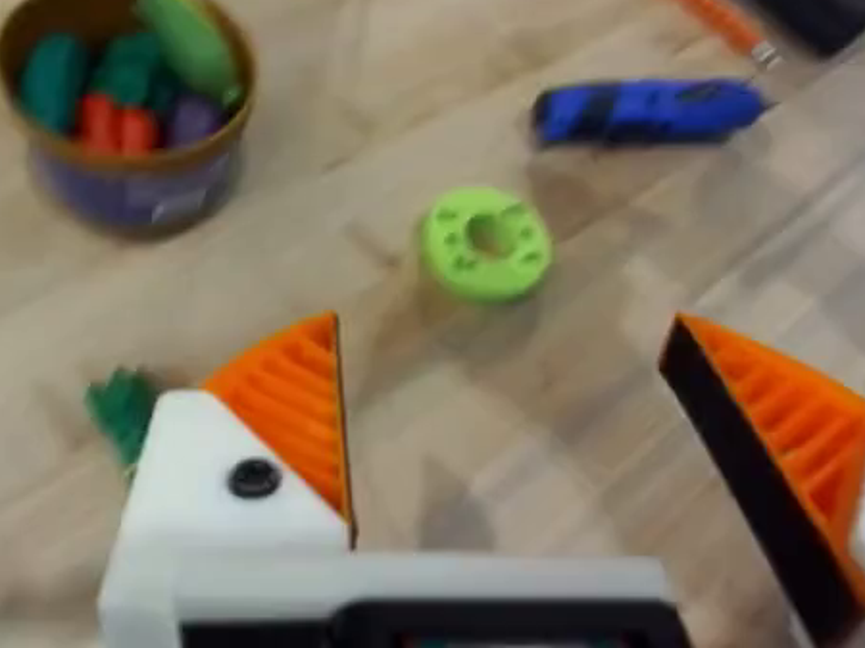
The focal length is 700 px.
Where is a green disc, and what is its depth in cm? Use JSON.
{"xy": [487, 243], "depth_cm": 49.3}
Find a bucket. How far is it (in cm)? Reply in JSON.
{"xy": [145, 195], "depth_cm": 38.4}
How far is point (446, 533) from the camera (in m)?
0.402
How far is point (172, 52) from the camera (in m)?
0.402
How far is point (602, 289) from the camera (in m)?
0.502
